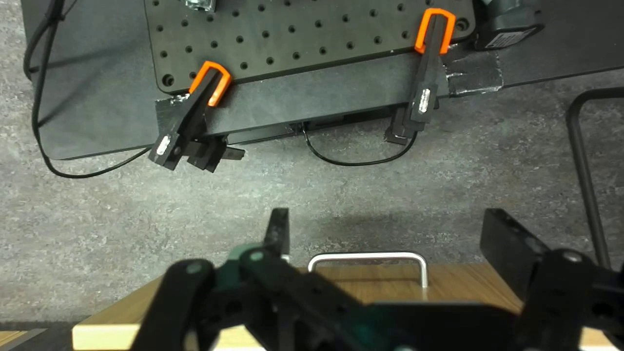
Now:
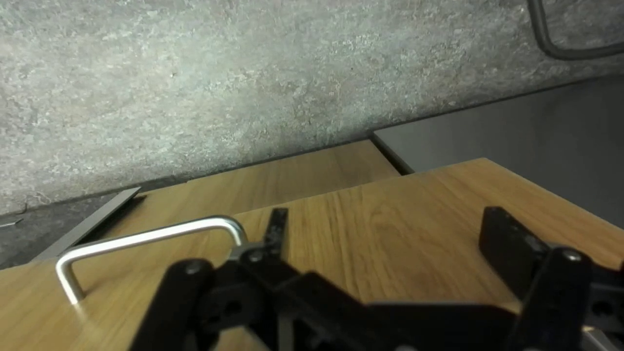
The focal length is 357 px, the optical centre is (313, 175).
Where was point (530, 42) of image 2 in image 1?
hidden
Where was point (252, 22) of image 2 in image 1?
[355, 206]
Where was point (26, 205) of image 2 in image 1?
hidden
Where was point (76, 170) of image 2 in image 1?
hidden
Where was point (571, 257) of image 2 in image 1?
on the gripper
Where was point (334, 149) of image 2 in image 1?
hidden
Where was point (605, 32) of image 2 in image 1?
out of view
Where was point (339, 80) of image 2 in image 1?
hidden
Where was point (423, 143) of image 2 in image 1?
out of view
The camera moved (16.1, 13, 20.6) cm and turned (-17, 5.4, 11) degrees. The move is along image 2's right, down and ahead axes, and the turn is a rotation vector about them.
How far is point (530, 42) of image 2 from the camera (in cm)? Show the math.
Match in image 1: hidden, so can't triangulate
Depth by eye: about 85.4 cm
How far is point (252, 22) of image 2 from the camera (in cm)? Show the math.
Match in image 1: (355, 206)
Lens distortion: small
Corrected for the turn = (355, 206) rotated by (17, -5.4, -11) degrees = (317, 94)
Parallax in y = 94 - 22 = 72 px
Pixels from centre = 94 - 175 = -81 px
Depth = (focal length * move down - pixels from centre * move ahead) / parallax = (357 * 13 - (-81) * 20.6) / 72 = (4641 - (-1668.6)) / 72 = 6309.6 / 72 = 87.6 cm
